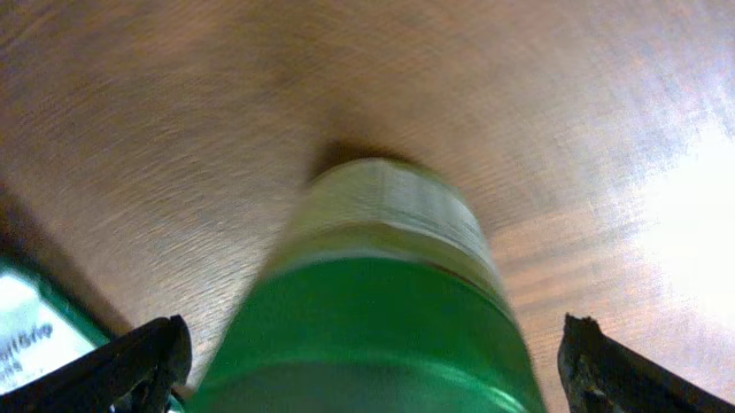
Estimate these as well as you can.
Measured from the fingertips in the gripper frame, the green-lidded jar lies 2mm to the right, 25mm up and 23mm back.
